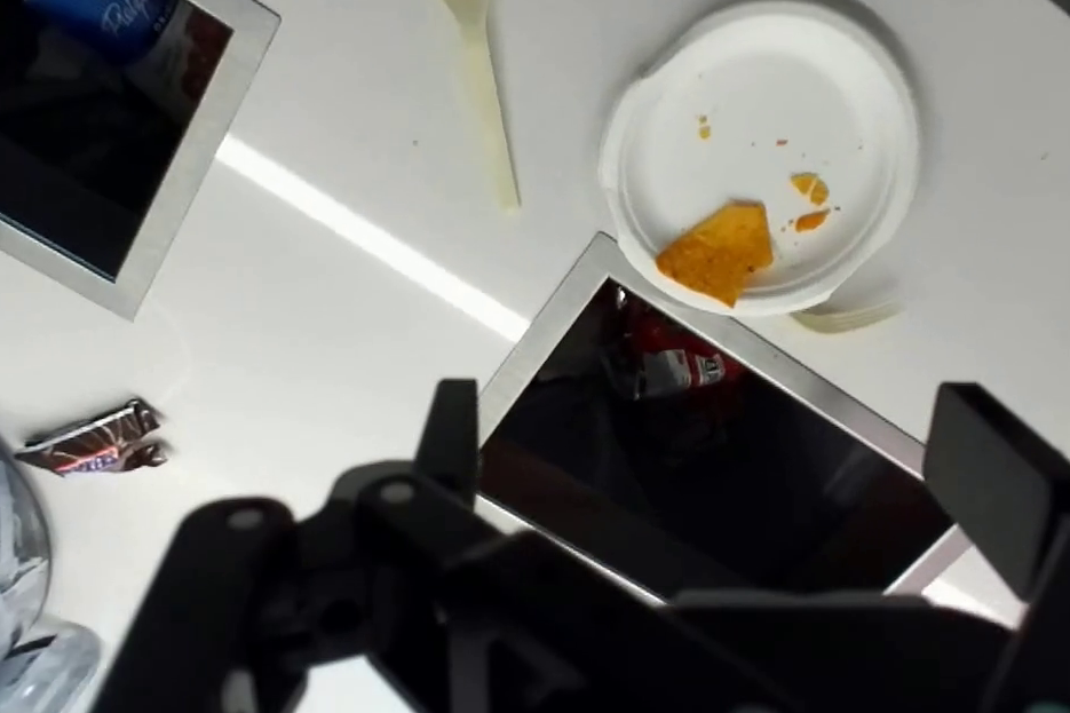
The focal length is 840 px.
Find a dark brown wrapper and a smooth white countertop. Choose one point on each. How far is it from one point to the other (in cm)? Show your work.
Dark brown wrapper: at (95, 441), depth ≈ 46.9 cm
Smooth white countertop: at (318, 309), depth ≈ 44.9 cm
Difference across the image ≈ 14.9 cm
Depth difference = 46.9 − 44.9 = 2.0 cm
Total distance = √(difference across the image² + depth difference²) = √(14.9² + 2.0²) = 15.0 cm
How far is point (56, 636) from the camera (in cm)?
53.4
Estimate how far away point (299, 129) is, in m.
0.413
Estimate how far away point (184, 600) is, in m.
0.093
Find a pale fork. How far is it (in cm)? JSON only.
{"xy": [851, 318], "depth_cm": 43.8}
